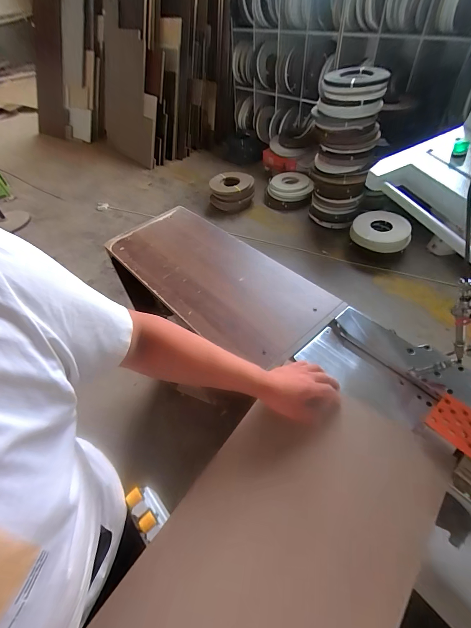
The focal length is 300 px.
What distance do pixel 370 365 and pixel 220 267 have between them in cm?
53.0

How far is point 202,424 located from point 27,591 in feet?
4.43

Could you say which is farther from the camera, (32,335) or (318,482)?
(318,482)

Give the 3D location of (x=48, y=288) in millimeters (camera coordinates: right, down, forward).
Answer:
(-160, -22, 256)

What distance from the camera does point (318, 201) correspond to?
102.00 inches

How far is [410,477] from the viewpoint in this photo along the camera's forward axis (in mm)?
494

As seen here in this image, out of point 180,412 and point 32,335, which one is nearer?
point 32,335

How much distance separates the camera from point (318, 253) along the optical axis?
2.49m

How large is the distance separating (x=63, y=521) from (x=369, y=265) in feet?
8.04

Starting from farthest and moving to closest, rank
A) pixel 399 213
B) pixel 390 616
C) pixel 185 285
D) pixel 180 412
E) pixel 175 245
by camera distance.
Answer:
pixel 399 213
pixel 180 412
pixel 175 245
pixel 185 285
pixel 390 616

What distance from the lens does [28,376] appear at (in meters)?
0.23

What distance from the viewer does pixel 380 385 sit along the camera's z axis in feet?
2.21

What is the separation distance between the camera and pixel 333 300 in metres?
0.82

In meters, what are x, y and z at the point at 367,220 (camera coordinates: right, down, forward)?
(1.071, -0.757, 2.414)

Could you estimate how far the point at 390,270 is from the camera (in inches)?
88.05

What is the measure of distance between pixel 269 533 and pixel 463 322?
1.707 ft

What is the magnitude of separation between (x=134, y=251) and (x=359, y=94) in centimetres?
199.6

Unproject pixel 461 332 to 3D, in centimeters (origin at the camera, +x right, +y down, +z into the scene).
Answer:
(44.8, 3.8, 59.1)

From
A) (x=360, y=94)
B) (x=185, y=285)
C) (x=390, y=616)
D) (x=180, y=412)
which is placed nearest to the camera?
(x=390, y=616)

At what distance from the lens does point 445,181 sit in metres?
0.69

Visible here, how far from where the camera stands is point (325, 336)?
75.4cm

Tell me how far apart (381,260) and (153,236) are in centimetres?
182.0

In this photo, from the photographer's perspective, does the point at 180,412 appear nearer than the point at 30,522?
No
